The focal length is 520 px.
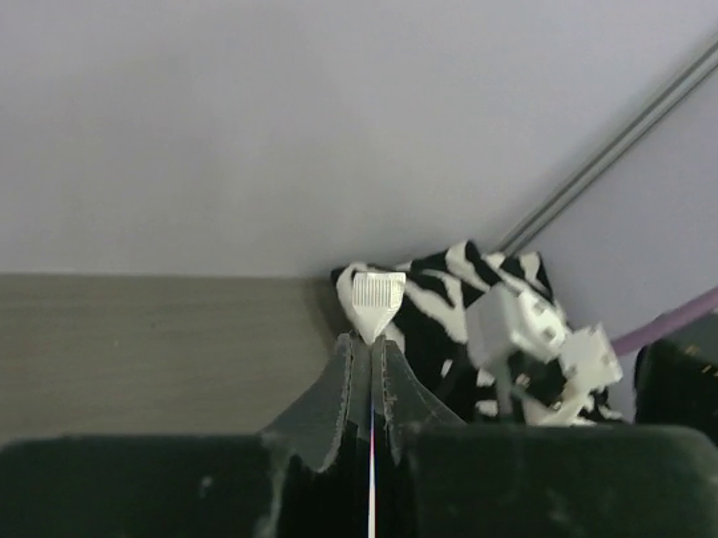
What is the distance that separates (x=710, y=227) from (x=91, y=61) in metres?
0.737

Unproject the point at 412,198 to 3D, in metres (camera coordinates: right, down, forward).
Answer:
(0.076, -0.097, 0.729)

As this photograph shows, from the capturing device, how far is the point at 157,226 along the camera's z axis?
594 millimetres

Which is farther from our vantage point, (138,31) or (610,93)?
(610,93)

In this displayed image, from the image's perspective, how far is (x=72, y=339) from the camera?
0.552 meters

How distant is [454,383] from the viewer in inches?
11.58

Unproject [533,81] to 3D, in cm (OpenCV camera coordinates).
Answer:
(21.0, -22.5, 62.5)

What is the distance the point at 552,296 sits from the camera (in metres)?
0.854

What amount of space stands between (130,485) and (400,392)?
7.3 centimetres

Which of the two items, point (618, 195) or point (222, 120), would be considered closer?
point (222, 120)

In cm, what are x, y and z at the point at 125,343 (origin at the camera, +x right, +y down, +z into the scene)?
(-25.6, 8.2, 58.0)

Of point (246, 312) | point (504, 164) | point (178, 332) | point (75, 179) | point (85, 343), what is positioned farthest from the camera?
point (504, 164)

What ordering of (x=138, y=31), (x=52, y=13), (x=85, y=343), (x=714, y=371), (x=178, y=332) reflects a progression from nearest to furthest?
1. (x=714, y=371)
2. (x=52, y=13)
3. (x=138, y=31)
4. (x=85, y=343)
5. (x=178, y=332)

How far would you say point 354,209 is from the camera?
2.297 ft

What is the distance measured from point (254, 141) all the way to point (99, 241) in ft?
0.675

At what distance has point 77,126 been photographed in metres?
0.463

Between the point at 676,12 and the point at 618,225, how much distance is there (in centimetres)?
29.3

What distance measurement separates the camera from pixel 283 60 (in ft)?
1.592

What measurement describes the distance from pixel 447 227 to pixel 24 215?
0.557m

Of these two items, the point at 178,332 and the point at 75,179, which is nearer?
the point at 75,179

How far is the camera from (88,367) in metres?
0.542

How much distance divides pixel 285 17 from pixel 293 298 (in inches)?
15.57

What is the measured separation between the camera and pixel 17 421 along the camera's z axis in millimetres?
478
